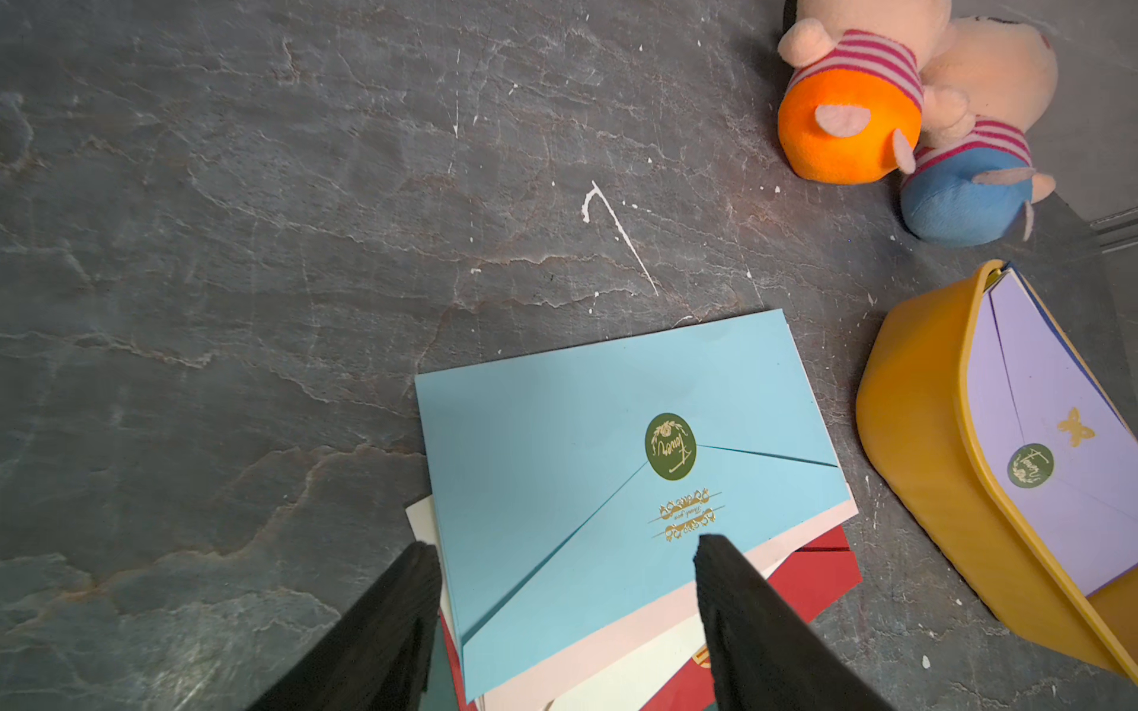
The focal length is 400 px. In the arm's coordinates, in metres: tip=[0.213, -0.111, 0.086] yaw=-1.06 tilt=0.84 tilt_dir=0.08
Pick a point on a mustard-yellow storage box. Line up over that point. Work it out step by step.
Mustard-yellow storage box: at (914, 418)
Going straight down, the gripper lands at: (489, 522)
Offset right in the image ≈ 0.233 m
Offset up in the image ≈ 0.041 m
Image right, in the arm's axes = (cos(yaw), sin(yaw)) = (cos(-1.06), sin(-1.06)) = (0.489, -0.872)
Image up, in the arm's axes = (-sin(yaw), cos(yaw)) = (0.872, 0.489)
Move = offset right * image right + offset up * image up = 0.233 * (0.489, -0.872) + 0.041 * (0.872, 0.489) = (0.150, -0.183) m
New position = tip + move = (0.213, -0.111) + (0.150, -0.183) = (0.363, -0.294) m
Length of the move = sqrt(0.150^2 + (-0.183)^2) = 0.237 m
Lined up to begin with (within 0.02 m)? 0.237 >= 0.02, so no
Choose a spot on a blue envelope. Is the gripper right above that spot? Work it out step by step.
Blue envelope: at (606, 450)
Going straight down, the gripper lands at: (489, 522)
Offset right in the image ≈ 0.056 m
Offset up in the image ≈ 0.026 m
Image right, in the arm's axes = (cos(yaw), sin(yaw)) = (cos(-1.06), sin(-1.06)) = (0.489, -0.872)
Image up, in the arm's axes = (-sin(yaw), cos(yaw)) = (0.872, 0.489)
Move = offset right * image right + offset up * image up = 0.056 * (0.489, -0.872) + 0.026 * (0.872, 0.489) = (0.050, -0.036) m
New position = tip + move = (0.213, -0.111) + (0.050, -0.036) = (0.263, -0.147) m
Length of the move = sqrt(0.050^2 + (-0.036)^2) = 0.062 m
Lined up (within 0.02 m)? 0.062 >= 0.02, so no
